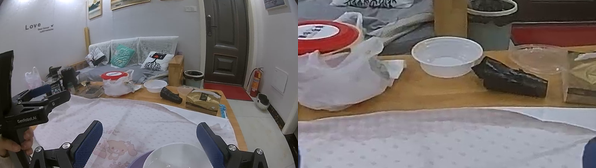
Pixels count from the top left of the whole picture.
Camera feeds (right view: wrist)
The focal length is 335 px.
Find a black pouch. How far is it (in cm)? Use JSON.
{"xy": [515, 78], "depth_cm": 58.3}
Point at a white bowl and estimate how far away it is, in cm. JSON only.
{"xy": [447, 56], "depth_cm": 72.9}
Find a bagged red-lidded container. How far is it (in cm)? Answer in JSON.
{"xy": [315, 40], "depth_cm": 53.9}
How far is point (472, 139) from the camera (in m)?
0.476
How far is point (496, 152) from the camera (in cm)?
44.6
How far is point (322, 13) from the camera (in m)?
1.417
